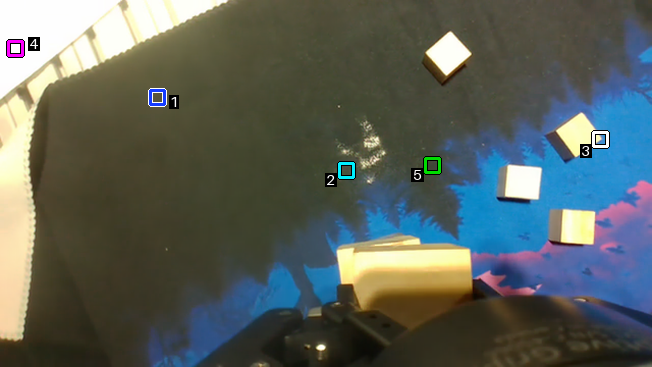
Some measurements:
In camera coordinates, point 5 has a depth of 46 cm.
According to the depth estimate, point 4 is 49 cm from the camera.
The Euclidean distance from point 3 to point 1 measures 44 cm.
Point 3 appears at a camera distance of 45 cm.
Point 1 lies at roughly 48 cm from the camera.
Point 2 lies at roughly 46 cm from the camera.
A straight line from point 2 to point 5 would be 9 cm long.
